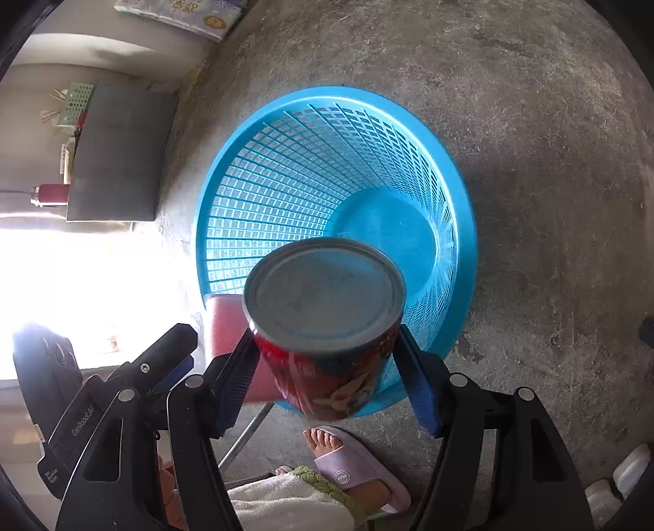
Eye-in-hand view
[INFO] the spot at (454, 230) depth from viewpoint: 11.5 cm
[INFO] the spot at (368, 213) depth: 34.5 cm
[INFO] farther from camera (the spot at (193, 74) vs the spot at (394, 454)): the spot at (193, 74)
[INFO] the spot at (245, 264) z distance from camera: 28.5 cm
[INFO] the spot at (294, 372) depth (from camera): 9.0 cm
[INFO] estimated depth of the spot at (377, 451): 38.2 cm
